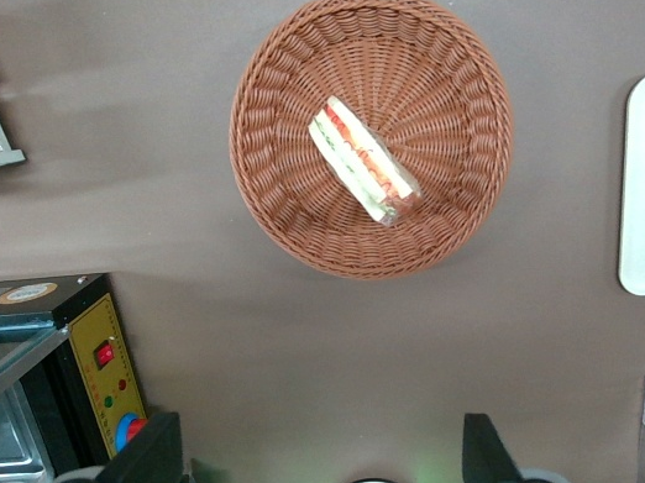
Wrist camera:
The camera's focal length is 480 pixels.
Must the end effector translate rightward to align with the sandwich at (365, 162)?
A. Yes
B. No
A
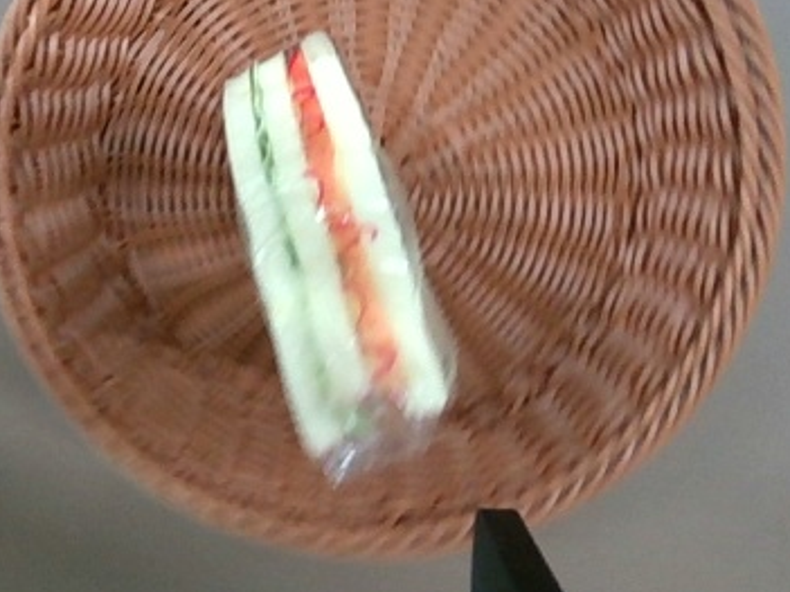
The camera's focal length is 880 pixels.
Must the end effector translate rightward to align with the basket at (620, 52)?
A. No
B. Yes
B
